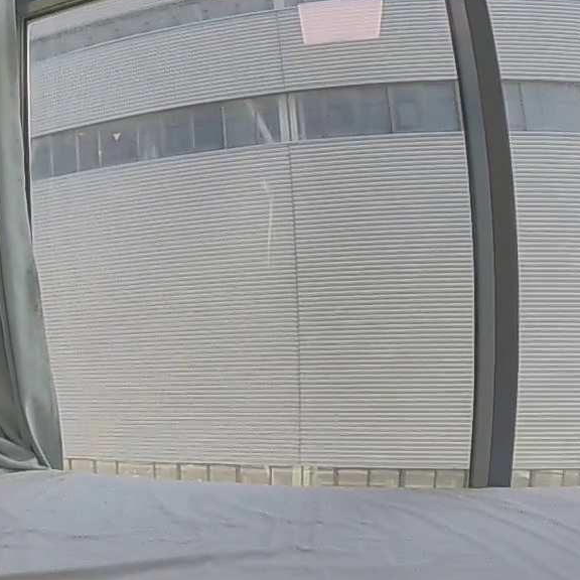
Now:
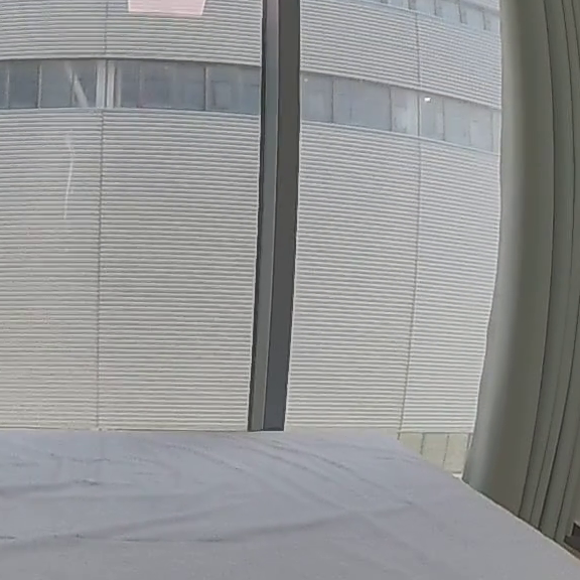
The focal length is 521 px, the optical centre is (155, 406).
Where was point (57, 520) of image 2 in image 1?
out of view
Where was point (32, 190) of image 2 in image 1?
[232, 236]
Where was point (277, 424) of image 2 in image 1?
[504, 470]
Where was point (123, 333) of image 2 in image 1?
[334, 379]
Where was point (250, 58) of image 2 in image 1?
[435, 74]
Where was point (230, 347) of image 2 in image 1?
[449, 390]
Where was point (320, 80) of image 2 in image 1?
[513, 87]
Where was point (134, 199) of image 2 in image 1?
[337, 237]
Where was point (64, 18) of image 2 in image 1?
[244, 57]
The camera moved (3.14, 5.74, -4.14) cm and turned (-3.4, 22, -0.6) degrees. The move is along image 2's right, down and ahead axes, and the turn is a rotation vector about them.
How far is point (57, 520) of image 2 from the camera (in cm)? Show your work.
Same point in image 1: out of view, so can't triangulate
Depth by eye ≈ 87.4 cm
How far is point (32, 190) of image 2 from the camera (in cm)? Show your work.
Same point in image 1: (232, 236)
Lens distortion: too large to triangulate
Depth by eye ≈ 148.5 cm
